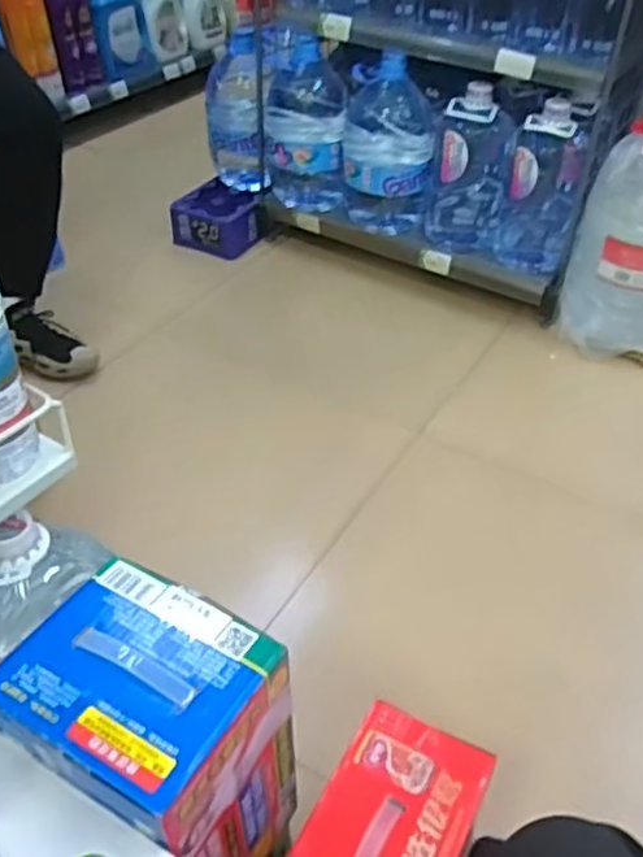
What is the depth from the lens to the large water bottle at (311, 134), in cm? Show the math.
Edges: (309, 35), (301, 211)
True size across the view: about 39.5 cm
Size in the image = sqrt((309 - 301)^2 + (211 - 35)^2) = 176 px
Focal length: about 770 px
Depth = focal length * true size / size in the image = 770 * 39.5 / 176 = 172.8 cm
